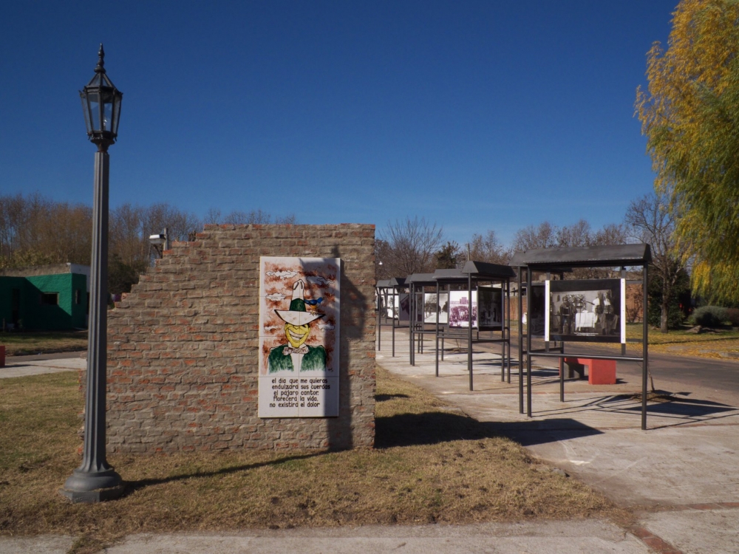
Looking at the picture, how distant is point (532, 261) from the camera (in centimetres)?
1016

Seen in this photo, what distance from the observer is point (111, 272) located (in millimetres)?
43031

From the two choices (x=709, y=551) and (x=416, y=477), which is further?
(x=416, y=477)

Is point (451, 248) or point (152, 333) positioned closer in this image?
point (152, 333)

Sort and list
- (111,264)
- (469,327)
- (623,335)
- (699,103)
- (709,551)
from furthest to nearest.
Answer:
(111,264) > (699,103) > (469,327) > (623,335) > (709,551)

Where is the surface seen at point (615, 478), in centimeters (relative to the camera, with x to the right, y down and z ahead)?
(270, 221, 684)

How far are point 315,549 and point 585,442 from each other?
517 centimetres

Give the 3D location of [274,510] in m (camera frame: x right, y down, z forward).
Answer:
(-0.83, 2.03, 5.42)

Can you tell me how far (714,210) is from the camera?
1680 cm

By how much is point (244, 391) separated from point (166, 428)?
3.12 feet

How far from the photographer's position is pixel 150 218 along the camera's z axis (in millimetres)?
54562

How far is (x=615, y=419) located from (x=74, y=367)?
15132 millimetres

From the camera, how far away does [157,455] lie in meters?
6.98

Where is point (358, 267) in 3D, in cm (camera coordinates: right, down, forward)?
(-13, -11, 732)

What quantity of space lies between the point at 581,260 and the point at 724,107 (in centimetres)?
908

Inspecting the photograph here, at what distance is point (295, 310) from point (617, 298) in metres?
5.47

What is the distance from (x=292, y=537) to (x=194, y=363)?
2.77 metres

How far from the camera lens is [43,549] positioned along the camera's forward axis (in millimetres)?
4621

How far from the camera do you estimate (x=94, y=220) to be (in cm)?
597

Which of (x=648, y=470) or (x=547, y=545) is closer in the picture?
(x=547, y=545)

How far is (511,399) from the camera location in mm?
12344

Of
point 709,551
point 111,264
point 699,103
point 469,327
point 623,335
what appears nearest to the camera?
point 709,551

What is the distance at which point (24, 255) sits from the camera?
45.3 meters
